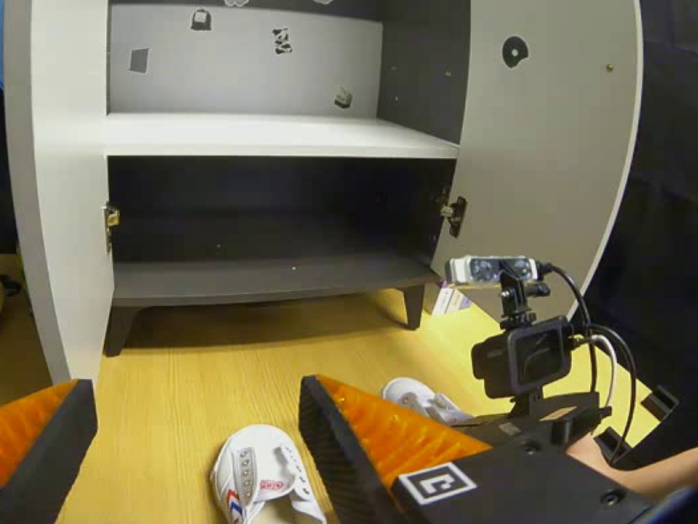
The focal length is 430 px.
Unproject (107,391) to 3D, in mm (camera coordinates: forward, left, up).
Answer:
(440, 273, -196)

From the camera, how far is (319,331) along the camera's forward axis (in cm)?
65.3

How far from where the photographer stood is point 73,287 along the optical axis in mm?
251

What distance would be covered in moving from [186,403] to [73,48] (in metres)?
0.45

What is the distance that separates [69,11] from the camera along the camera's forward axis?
0.579 feet

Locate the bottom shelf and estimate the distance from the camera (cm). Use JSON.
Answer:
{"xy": [262, 277], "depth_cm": 54.0}

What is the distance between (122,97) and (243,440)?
23.92 inches

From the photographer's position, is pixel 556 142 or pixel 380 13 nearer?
pixel 556 142

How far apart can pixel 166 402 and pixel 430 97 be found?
0.61m

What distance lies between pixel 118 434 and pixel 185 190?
1.568 ft

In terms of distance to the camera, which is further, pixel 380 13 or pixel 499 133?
pixel 380 13

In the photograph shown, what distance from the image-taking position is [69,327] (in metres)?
0.24

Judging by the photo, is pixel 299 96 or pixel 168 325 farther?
pixel 299 96

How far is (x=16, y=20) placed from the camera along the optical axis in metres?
0.12

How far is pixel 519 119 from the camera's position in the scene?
1.520 ft

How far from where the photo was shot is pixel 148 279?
18.89 inches

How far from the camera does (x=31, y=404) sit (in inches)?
4.10

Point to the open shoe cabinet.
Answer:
(262, 128)

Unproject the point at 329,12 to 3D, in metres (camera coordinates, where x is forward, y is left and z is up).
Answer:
(0.633, 0.001, 0.486)
